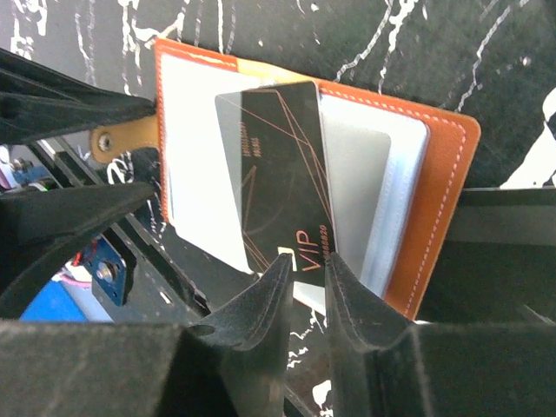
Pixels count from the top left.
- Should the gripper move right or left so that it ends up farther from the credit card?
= right
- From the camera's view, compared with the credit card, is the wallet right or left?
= right
